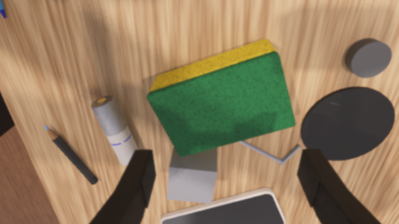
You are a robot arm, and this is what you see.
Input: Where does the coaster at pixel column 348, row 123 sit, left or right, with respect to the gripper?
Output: right
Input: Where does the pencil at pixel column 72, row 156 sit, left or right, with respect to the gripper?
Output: left
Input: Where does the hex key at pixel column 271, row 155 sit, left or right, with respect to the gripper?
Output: right
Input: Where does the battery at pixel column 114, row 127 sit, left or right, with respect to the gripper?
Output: left
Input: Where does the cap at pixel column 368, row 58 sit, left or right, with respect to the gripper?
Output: right
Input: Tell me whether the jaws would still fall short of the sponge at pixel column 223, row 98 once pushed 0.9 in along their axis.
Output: yes
